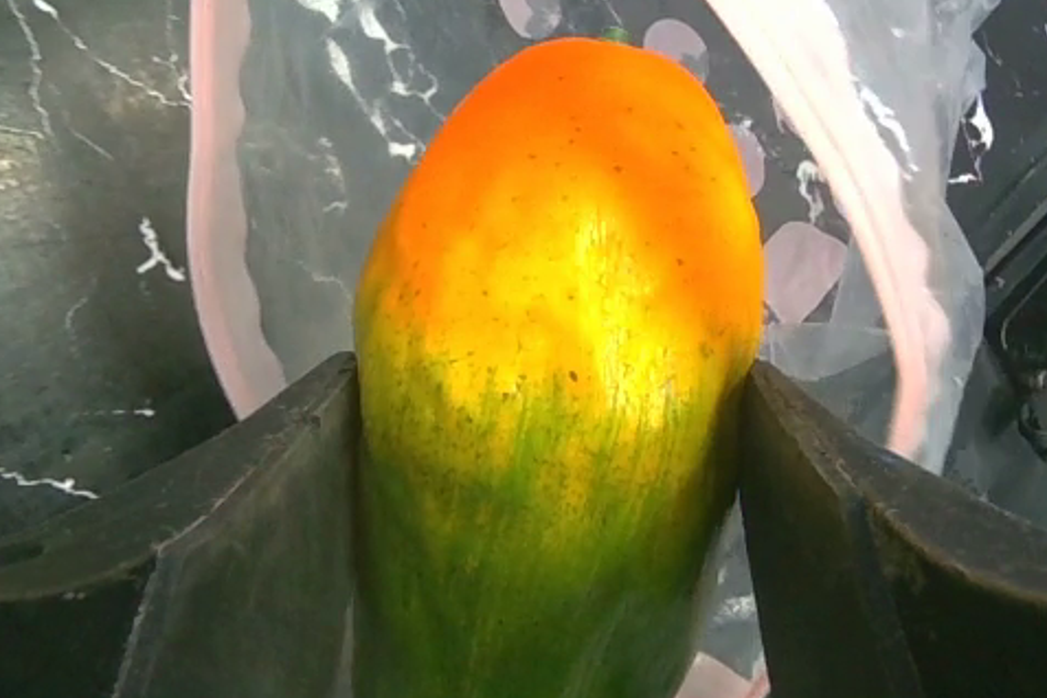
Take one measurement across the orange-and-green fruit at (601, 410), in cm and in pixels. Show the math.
Actual size ~ 4.7 cm
Edges: (363, 410), (734, 410)
Size in pixels = 734 - 363 = 371 px
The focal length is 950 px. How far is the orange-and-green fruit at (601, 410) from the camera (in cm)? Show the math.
Distance from the camera = focal length * actual size / size in pixels = 950 * 4.7 / 371 = 12.0 cm
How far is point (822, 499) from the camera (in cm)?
9.4
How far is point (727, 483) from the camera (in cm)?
12.8
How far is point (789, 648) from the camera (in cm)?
10.6
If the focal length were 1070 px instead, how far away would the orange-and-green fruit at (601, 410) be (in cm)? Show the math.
Distance from the camera = focal length * actual size / size in pixels = 1070 * 4.7 / 371 = 13.6 cm
